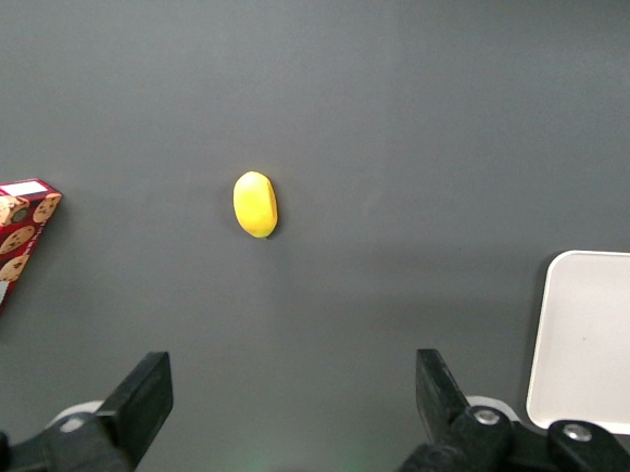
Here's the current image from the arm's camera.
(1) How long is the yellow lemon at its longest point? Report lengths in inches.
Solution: 3.4 inches
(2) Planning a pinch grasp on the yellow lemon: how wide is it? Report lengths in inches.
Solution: 2.0 inches
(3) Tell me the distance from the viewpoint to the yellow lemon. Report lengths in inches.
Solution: 21.0 inches
